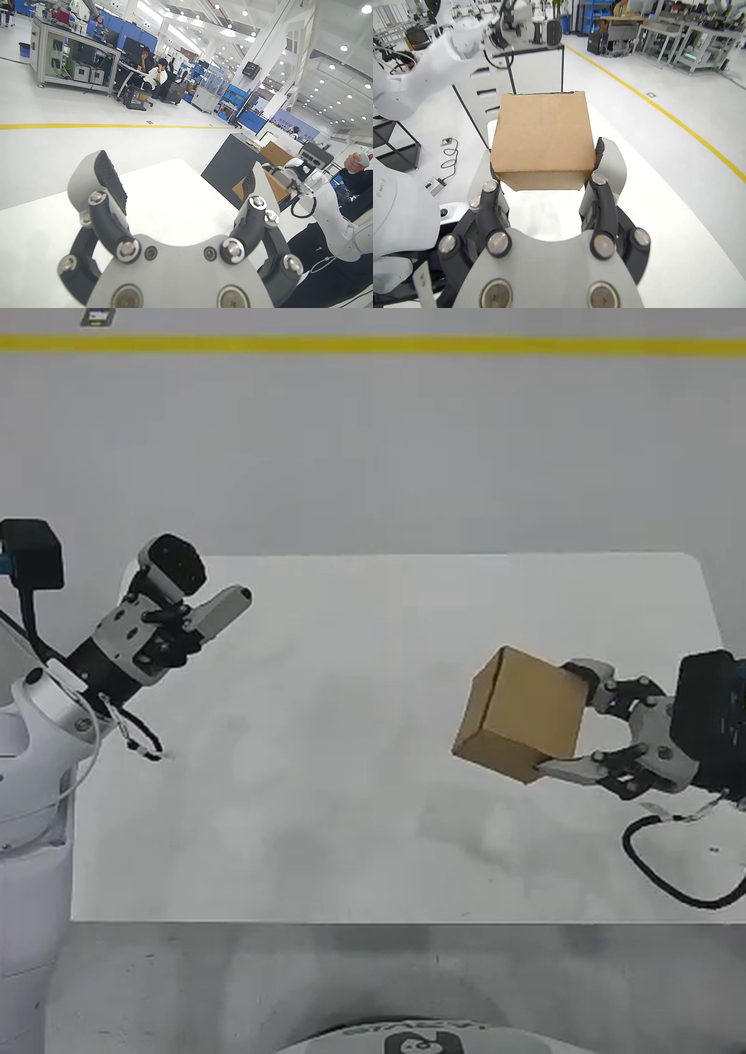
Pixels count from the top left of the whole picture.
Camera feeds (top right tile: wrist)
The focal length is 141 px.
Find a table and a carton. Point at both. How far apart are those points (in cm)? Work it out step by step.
Table: pixel (547, 204), depth ~ 46.2 cm
Carton: pixel (543, 131), depth ~ 11.3 cm
Difference in the image plane ~ 19.7 cm
Depth difference = 46.2 - 11.3 = 34.9 cm
Distance = sqrt(difference in the image plane**2 + depth difference**2) = sqrt(19.7**2 + 34.9**2) = 40.1 cm
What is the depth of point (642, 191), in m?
0.476
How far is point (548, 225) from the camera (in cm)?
42.0
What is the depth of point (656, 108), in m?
1.872
